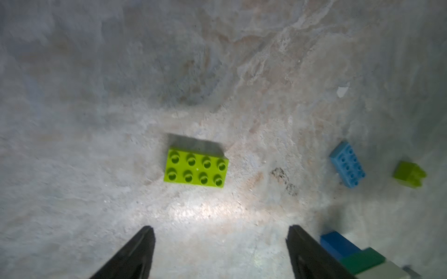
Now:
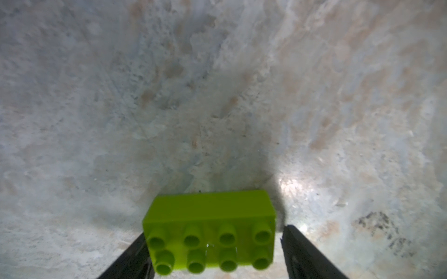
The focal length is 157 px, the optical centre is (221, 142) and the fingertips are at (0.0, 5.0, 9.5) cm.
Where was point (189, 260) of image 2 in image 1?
[186, 174]
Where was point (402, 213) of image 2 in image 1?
[289, 169]
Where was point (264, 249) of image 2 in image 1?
[221, 175]
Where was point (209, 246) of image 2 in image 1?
[197, 169]
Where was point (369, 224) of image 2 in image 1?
[276, 174]
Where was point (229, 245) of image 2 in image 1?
[207, 168]
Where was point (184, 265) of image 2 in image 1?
[182, 177]
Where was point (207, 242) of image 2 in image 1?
[197, 166]
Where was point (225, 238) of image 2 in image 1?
[206, 165]
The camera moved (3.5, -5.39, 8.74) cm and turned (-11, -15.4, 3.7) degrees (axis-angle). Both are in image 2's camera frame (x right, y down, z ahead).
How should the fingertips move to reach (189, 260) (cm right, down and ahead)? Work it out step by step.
In image 1: (186, 174)
Lens distortion: small
Without the rotation = (186, 174) rotated by (11, 15.4, -3.7) degrees = (230, 144)
Parallax in y = 144 − 260 = -116 px
Pixels from centre = 144 − 142 = 2 px
Depth = (focal length × move down − pixels from centre × move ahead) ÷ parallax = (157 × (-5.39) − 2 × 8.74) ÷ (-116) = (-846.23 − 17.48) ÷ (-116) = -863.71 ÷ (-116) = 7.4 cm
Right of the camera ≈ -1.5 cm
Down from the camera ≈ 5.3 cm
Offset = (right, down, depth) − fingertips = (-1.5, 5.3, 7.4) − (0.0, 5.0, 9.5) = (-1.5, 0.3, -2.1) cm
Would the fingertips close on that exact spot? yes
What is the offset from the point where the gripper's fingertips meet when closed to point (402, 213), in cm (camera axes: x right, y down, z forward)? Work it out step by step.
In image 1: (289, 169)
Lens distortion: small
Without the rotation = (289, 169) rotated by (11, 15.4, -3.7) degrees = (347, 134)
Parallax in y = 134 − 213 = -79 px
Pixels from centre = 134 − 142 = -8 px
Depth = (focal length × move down − pixels from centre × move ahead) ÷ parallax = (157 × (-5.39) − (-8) × 8.74) ÷ (-79) = (-846.23 − (-69.92)) ÷ (-79) = -776.31 ÷ (-79) = 9.8 cm
Right of the camera ≈ 11.4 cm
Down from the camera ≈ 4.1 cm
Offset = (right, down, depth) − fingertips = (11.4, 4.1, 9.8) − (0.0, 5.0, 9.5) = (11.4, -0.9, 0.3) cm
Would the fingertips close on that exact spot? no
